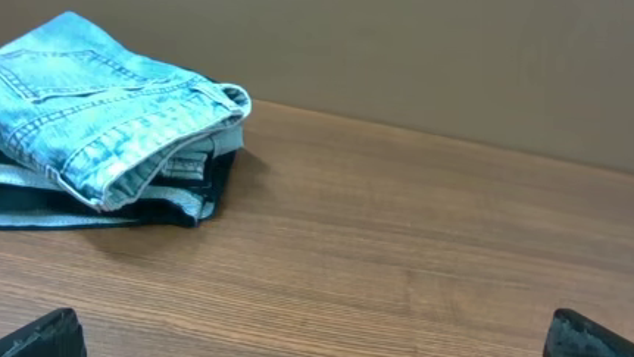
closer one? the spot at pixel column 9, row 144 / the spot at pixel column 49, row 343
spot at pixel column 49, row 343
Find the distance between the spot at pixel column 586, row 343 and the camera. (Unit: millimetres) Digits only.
82
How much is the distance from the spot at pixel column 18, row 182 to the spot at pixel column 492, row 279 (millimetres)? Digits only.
378
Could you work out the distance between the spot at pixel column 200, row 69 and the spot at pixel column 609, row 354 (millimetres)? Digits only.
590
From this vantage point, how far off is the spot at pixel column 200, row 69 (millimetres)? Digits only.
607
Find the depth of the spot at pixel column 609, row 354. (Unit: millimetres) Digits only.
76
